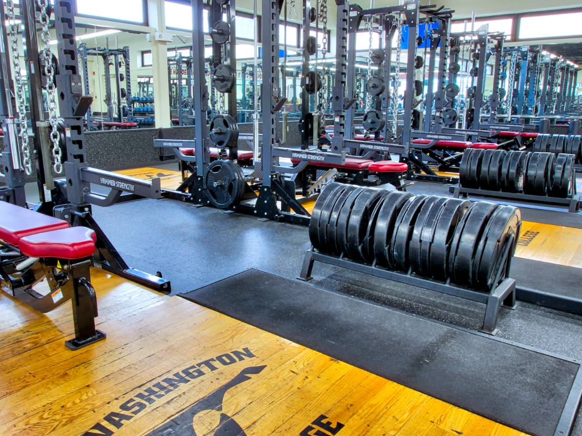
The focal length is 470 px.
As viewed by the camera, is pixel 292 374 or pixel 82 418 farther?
pixel 292 374

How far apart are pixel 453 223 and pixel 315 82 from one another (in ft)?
11.4

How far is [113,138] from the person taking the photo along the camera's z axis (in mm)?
7187

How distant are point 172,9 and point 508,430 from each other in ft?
26.2

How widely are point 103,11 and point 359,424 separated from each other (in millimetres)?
7144

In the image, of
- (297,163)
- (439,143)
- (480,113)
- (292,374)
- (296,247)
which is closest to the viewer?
(292,374)

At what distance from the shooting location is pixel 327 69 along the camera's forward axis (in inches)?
426

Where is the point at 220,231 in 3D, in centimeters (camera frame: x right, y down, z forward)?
(-62, 11, 405)

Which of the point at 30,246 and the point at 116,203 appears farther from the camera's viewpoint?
the point at 116,203

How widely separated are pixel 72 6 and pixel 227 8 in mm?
2365

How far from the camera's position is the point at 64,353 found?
6.53 feet

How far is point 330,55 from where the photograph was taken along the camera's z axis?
11434mm

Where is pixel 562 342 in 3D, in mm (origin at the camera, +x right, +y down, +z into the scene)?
(1275, 586, 2272)

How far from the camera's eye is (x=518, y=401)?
1.73 meters

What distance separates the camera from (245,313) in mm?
2379

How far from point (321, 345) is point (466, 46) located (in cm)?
900

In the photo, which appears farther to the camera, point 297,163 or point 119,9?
point 119,9

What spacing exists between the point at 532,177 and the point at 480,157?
525mm

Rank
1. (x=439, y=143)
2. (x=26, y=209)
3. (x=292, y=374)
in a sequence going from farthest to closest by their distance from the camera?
(x=439, y=143)
(x=26, y=209)
(x=292, y=374)

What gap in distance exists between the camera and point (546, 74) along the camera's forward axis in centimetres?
1186

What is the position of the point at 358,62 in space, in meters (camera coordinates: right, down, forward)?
(1.53, -3.59, 10.83)

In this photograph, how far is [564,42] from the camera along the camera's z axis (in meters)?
10.2

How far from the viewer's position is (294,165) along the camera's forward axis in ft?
15.3
